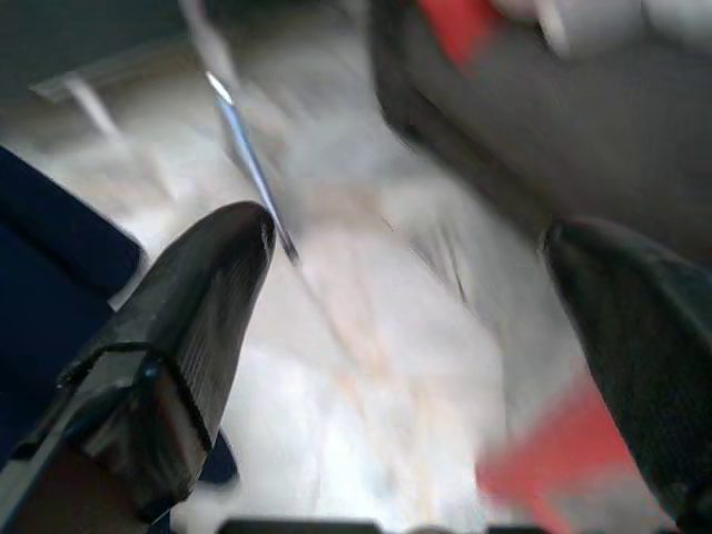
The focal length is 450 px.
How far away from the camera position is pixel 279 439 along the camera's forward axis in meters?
0.784

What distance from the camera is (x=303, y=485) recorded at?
0.739m

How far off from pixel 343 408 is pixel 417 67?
0.680 meters

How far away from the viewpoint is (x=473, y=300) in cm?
91.2

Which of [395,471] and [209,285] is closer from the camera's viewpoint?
[209,285]

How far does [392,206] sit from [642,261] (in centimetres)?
100.8

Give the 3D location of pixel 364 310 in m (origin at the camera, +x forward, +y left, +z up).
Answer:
(0.917, -0.015, -0.103)

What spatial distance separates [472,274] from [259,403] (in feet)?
1.622

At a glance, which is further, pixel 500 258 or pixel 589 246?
pixel 500 258

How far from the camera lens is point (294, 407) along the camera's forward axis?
2.674 feet

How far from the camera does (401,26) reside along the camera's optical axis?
93.2 centimetres

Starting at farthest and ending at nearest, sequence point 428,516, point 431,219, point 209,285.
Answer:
point 431,219 → point 428,516 → point 209,285

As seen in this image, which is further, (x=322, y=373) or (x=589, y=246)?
(x=322, y=373)

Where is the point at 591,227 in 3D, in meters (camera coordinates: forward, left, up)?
(0.091, -0.047, 0.007)

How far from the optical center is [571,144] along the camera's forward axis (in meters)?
0.743

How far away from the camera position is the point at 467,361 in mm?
845

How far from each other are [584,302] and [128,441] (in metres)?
0.082

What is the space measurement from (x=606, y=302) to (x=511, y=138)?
799 mm

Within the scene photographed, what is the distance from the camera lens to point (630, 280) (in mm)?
74

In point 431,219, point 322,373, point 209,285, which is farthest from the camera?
point 431,219

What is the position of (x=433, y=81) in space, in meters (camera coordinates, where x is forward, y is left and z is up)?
(0.891, -0.151, 0.352)

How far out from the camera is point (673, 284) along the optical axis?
6.7cm

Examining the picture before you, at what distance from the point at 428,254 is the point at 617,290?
915mm
